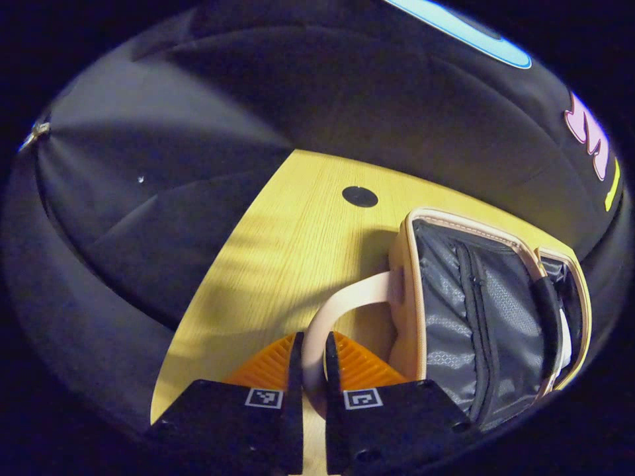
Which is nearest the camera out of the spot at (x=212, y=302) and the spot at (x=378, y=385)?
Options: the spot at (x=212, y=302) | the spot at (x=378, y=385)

the spot at (x=378, y=385)

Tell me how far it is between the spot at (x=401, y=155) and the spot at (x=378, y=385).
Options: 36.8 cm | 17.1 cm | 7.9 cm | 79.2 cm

36.8 cm

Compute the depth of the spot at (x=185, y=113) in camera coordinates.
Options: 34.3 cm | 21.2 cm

21.2 cm

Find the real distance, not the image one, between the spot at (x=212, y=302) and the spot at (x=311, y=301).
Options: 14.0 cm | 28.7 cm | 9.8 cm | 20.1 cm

9.8 cm

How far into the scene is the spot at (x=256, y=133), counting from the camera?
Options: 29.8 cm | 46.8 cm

29.8 cm

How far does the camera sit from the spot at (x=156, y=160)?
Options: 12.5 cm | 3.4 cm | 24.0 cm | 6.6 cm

24.0 cm

